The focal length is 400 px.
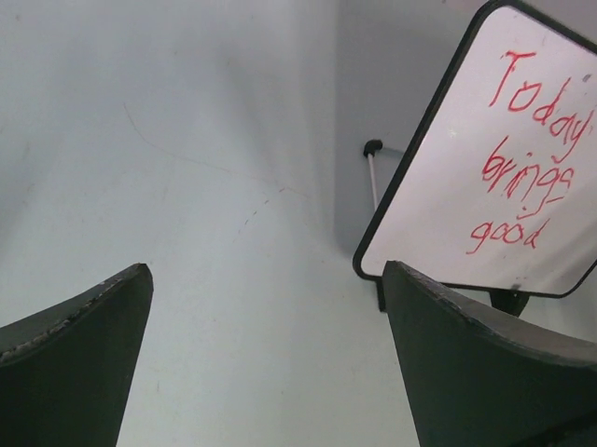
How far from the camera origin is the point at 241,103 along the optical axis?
1.132 ft

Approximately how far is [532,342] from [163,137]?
0.278 m

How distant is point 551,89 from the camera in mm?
292

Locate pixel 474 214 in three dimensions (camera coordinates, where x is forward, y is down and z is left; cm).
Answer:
(33.3, -0.7, -14.1)

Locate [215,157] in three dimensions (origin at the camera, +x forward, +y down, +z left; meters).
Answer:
(0.315, -0.052, 0.067)

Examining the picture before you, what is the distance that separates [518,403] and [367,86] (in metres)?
0.408

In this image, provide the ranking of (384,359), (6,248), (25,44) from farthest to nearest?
(384,359), (25,44), (6,248)

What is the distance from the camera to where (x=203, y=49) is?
34.4cm

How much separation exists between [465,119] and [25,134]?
0.960ft

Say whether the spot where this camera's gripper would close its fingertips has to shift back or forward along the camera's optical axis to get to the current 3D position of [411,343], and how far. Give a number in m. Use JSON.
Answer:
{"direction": "back", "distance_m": 0.027}

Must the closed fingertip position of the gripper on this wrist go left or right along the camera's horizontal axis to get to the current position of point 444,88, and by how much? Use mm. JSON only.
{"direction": "right", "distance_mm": 103}

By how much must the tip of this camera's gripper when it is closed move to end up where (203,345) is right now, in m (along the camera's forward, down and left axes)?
(0.116, 0.063, 0.052)

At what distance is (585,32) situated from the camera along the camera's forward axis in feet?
2.067

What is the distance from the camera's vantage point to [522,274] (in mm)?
402

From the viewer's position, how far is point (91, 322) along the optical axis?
0.318 ft

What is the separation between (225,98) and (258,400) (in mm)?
241

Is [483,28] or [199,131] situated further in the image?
[199,131]

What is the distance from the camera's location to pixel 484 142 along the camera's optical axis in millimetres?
295

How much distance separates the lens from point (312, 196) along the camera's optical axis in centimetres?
35.2

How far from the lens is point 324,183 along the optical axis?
363 millimetres

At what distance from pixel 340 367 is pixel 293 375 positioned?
42mm

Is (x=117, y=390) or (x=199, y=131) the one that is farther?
(x=199, y=131)

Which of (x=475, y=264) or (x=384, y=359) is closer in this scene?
(x=384, y=359)

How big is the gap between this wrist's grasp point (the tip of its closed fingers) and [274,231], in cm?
17.3

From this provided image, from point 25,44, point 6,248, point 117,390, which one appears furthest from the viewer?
point 25,44

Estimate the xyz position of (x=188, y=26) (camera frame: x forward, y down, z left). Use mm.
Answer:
(344, -173, 96)

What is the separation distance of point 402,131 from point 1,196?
0.370 metres
